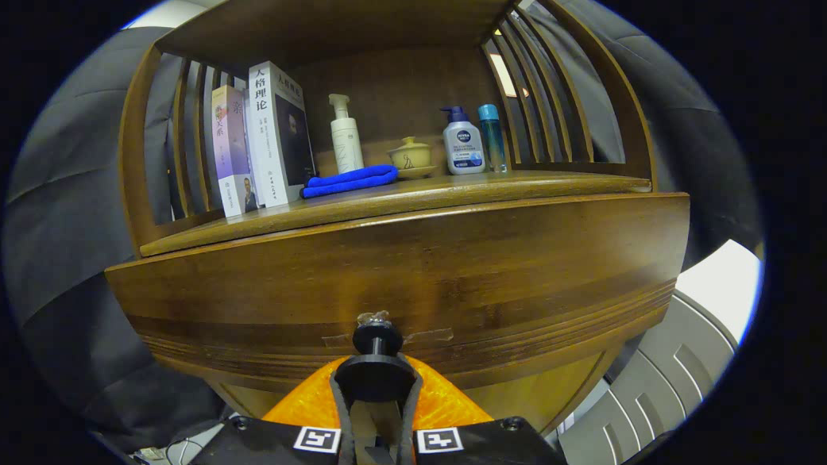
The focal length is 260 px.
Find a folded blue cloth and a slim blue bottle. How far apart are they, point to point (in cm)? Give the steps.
Folded blue cloth: at (349, 180), depth ≈ 34.9 cm
Slim blue bottle: at (492, 136), depth ≈ 37.3 cm
Gap across the image ≈ 26.0 cm
Depth gap = 37.3 - 34.9 = 2.4 cm
Total distance = √(gap across the image² + depth gap²) = √(26.0² + 2.4²) = 26.1 cm
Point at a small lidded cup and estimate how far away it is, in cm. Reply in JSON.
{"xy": [411, 156], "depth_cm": 39.0}
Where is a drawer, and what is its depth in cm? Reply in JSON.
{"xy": [425, 278], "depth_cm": 13.8}
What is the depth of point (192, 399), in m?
0.60
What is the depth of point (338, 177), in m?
0.35
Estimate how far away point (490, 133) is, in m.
0.37
